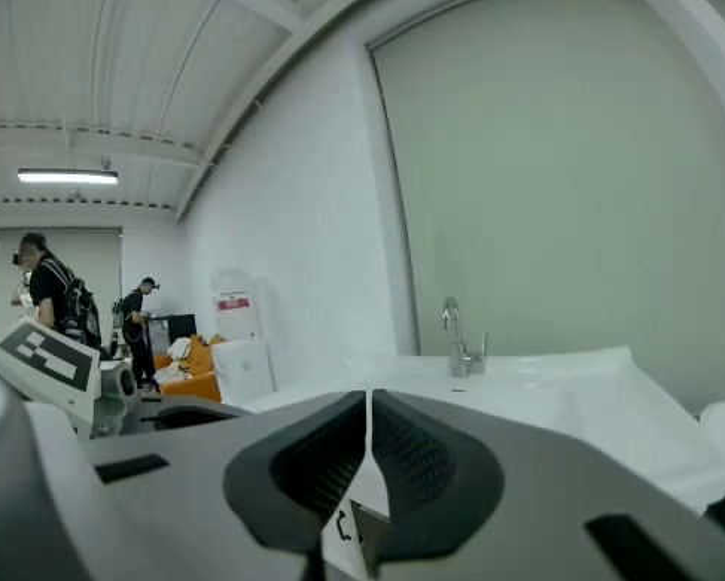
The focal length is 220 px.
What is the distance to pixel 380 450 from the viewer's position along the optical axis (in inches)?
3.64

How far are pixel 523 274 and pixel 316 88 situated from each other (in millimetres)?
1487

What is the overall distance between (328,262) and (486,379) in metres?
0.813

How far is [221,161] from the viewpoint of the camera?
2068 millimetres

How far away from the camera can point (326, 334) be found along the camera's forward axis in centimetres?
111.3

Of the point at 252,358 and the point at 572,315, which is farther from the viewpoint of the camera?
the point at 252,358

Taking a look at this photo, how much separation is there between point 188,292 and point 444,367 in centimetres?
426.5

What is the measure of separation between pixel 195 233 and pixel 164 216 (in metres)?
1.321

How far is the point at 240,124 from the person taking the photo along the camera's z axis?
68.92 inches

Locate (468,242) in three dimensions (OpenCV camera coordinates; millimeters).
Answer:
(416, -189, 821)

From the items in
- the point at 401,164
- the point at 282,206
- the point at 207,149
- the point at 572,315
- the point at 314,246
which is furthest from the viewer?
the point at 207,149

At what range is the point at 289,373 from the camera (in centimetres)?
137.0

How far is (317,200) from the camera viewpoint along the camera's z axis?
1085mm

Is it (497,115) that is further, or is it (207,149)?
(207,149)

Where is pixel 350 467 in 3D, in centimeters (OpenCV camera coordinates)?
(-0.5, 7.6, 8.3)

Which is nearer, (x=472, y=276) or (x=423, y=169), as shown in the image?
(x=472, y=276)

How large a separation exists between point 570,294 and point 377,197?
81.1 cm

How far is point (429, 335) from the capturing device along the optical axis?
37.40 inches

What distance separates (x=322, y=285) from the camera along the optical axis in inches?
43.58

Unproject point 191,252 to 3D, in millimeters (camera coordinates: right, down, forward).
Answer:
(-2688, -575, 3011)

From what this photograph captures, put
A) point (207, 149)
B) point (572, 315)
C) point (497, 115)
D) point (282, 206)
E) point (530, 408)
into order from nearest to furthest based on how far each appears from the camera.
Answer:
point (530, 408), point (572, 315), point (497, 115), point (282, 206), point (207, 149)

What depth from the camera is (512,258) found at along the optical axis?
725mm

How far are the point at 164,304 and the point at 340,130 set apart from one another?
4.021m
